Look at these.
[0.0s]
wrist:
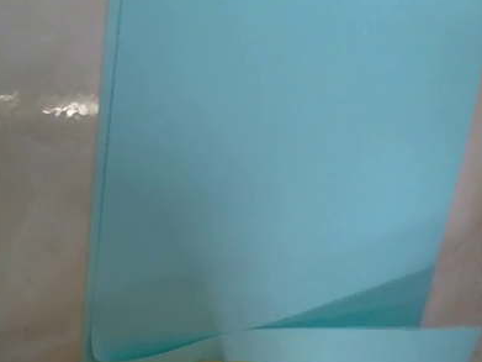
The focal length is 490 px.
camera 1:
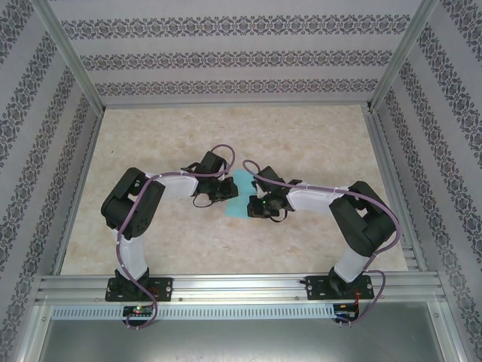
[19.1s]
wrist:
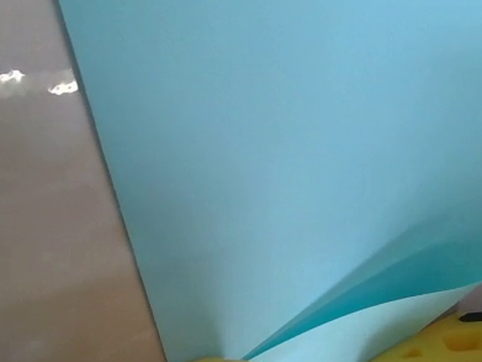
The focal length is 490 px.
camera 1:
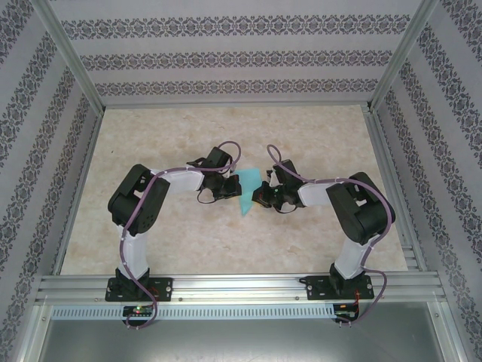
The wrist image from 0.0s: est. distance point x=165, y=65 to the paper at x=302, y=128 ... 3 cm
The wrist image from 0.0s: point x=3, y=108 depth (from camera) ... 6 cm
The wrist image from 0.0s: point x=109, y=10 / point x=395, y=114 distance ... 7 cm
